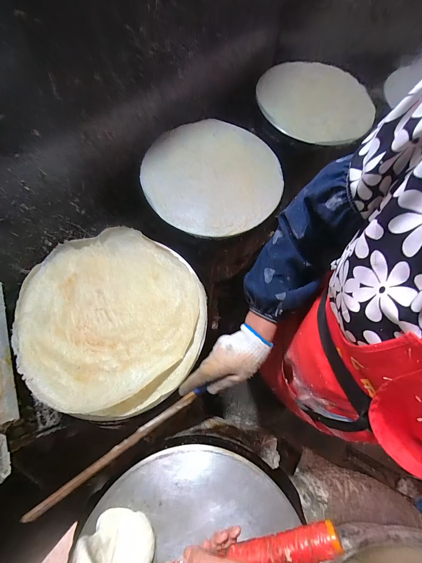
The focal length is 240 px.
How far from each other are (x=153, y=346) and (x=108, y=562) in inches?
12.32

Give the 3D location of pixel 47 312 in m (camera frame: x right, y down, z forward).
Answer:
(-0.349, 0.065, 0.517)

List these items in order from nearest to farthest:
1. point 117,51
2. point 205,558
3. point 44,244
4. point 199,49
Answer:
point 205,558 < point 117,51 < point 199,49 < point 44,244

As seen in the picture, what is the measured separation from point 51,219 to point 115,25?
55.2 cm

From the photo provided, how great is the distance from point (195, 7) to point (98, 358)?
85.7cm

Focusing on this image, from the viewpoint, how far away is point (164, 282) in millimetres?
547

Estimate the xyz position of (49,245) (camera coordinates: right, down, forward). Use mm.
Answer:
(-574, -127, 860)

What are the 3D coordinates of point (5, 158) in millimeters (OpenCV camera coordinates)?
(-497, -298, 584)

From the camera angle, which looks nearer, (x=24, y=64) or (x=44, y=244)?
(x=24, y=64)

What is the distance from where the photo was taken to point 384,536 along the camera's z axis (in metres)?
0.516

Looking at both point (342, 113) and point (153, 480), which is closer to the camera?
point (153, 480)

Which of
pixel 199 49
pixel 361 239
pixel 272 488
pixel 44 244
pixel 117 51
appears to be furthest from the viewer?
pixel 44 244

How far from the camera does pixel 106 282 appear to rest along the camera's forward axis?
1.770ft

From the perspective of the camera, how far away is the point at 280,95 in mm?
847

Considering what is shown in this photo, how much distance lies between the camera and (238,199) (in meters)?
0.661

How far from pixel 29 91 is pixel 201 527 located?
2.940 ft

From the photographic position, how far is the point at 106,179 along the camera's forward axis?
83.8 centimetres

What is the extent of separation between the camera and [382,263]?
23.3 centimetres

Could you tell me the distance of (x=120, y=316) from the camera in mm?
511

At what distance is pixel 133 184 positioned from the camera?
3.002 feet

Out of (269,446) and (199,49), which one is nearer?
(199,49)

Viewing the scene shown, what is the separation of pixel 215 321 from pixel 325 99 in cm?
95.5

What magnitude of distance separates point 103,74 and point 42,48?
0.145 m
